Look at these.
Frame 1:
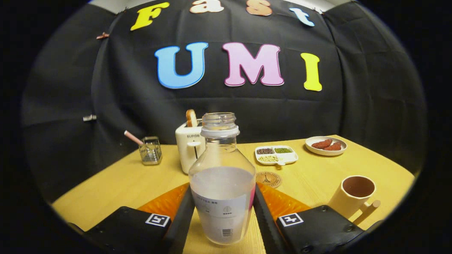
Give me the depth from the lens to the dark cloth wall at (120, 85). ~648 mm
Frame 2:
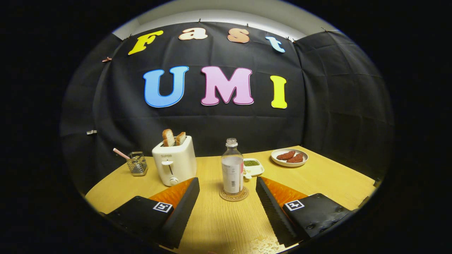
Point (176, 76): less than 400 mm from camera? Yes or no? No
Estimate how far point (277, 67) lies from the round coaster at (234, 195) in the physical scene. ~1049 mm
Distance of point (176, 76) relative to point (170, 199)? ~730 mm
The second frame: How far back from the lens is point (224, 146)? ~742 mm
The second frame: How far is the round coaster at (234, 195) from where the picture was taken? ~299 mm
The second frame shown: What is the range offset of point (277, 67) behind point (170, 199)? ~700 mm
